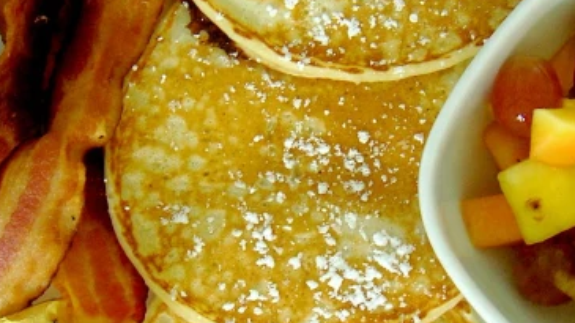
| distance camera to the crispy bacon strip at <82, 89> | 39.9 cm. |
